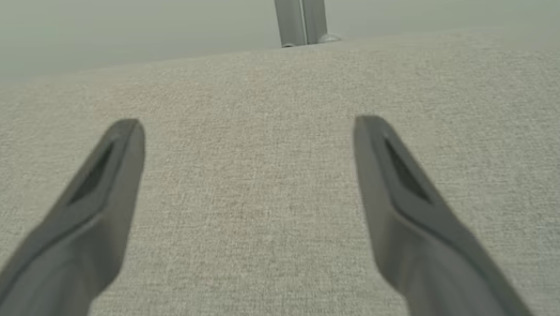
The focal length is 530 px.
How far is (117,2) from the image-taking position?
0.703 metres

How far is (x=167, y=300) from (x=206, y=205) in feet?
0.203

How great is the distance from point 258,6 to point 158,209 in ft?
1.483

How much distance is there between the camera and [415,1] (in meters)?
0.667

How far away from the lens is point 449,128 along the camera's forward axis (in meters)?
0.327

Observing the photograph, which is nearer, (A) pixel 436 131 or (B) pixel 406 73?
(A) pixel 436 131

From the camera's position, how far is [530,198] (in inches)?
10.85

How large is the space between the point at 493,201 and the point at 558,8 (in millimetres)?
496

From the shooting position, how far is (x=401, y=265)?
0.090 metres

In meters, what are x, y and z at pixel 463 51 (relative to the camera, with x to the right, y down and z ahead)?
(0.138, -0.080, 0.405)

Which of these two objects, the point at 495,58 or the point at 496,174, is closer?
the point at 496,174

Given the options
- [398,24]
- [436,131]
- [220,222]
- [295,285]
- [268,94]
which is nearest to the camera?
[295,285]

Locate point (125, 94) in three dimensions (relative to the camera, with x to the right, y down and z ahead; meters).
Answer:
(-0.127, -0.051, 0.422)

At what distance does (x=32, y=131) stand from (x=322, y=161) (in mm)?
231

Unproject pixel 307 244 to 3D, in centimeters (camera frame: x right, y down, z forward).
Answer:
(1.3, 4.2, 26.8)

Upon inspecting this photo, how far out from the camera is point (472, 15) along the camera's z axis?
672 mm

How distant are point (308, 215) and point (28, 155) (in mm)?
212

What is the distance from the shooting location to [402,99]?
360 millimetres

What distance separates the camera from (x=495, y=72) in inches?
14.75

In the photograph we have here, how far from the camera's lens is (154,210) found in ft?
0.982

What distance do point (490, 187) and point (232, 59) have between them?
243 millimetres

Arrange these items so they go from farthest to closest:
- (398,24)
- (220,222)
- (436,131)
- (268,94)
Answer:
(398,24) > (268,94) > (436,131) > (220,222)

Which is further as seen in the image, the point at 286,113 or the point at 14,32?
the point at 14,32
